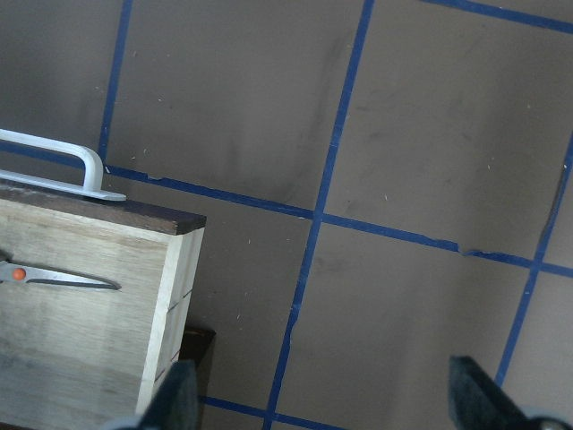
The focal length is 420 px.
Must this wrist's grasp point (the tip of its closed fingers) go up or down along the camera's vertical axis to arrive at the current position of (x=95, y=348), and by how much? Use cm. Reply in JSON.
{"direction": "down", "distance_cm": 5.1}

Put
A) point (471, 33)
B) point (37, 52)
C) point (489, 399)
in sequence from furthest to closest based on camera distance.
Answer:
1. point (37, 52)
2. point (471, 33)
3. point (489, 399)

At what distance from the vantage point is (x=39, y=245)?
0.341m

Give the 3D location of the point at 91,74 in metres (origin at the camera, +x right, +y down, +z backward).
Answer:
(-0.208, -0.151, -0.441)

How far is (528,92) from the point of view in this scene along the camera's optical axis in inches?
16.48

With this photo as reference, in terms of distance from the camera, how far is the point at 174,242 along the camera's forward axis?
0.287 m

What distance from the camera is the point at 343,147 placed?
1.432 feet

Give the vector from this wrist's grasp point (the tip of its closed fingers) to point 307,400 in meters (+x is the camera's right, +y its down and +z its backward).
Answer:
(0.011, 0.154, -0.317)

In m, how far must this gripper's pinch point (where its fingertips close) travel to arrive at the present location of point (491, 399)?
0.064

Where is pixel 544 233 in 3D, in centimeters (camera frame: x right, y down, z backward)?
(27.1, 1.8, -43.6)

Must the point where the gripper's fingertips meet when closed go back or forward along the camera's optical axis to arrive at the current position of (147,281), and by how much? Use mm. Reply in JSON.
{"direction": "forward", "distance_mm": 179}

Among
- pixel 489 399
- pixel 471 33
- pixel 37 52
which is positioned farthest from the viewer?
pixel 37 52

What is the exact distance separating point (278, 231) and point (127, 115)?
8.06 inches

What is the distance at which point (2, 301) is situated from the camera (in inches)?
13.58

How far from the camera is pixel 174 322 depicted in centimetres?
31.5

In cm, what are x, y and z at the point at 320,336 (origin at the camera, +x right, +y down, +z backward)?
(3.7, 13.4, -46.6)

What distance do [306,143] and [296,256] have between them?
122 millimetres

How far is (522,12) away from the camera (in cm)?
40.9

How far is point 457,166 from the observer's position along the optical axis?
1.418 feet

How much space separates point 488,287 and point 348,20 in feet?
1.038

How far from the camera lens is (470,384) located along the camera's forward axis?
12.8cm

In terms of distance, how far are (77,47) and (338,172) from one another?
0.307m

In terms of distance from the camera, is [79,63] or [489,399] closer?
[489,399]

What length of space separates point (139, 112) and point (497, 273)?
420 mm

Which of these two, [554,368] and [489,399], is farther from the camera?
[554,368]

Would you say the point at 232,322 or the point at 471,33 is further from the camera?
the point at 232,322

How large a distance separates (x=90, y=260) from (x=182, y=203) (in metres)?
0.133
